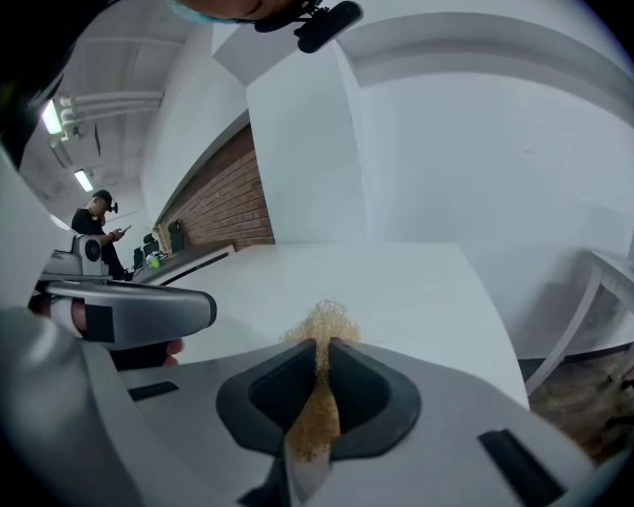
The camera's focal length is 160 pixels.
nearer the camera? the point at (226,217) or the point at (454,136)
=> point at (454,136)
Looking at this photo, what's the depth of the point at (212,288) in cm? Just the number.
=> 35.4
what is distance of the point at (272,169) to the camera
I need it in cm. Just the number.
=> 54.1
Answer this for the image: the point at (202,297) closer to the camera than the point at (244,265)?
=> Yes
Tell me the distance between the camera and the point at (422,133). I need it in cm. Just the number.
=> 37.0
